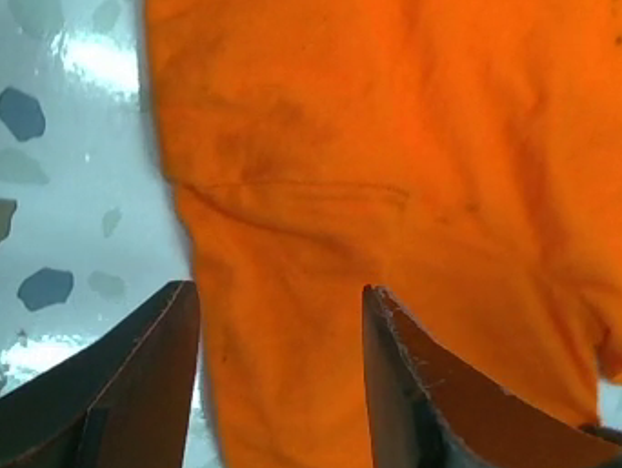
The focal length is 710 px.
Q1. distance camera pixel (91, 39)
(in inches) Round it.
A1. 8 inches

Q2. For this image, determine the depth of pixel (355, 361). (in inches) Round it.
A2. 10 inches

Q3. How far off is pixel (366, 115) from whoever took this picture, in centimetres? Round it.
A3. 22 centimetres

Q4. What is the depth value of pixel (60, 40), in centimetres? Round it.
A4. 20 centimetres

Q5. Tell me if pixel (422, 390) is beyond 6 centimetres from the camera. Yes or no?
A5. Yes

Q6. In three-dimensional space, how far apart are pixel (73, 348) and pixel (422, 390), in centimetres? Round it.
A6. 15 centimetres

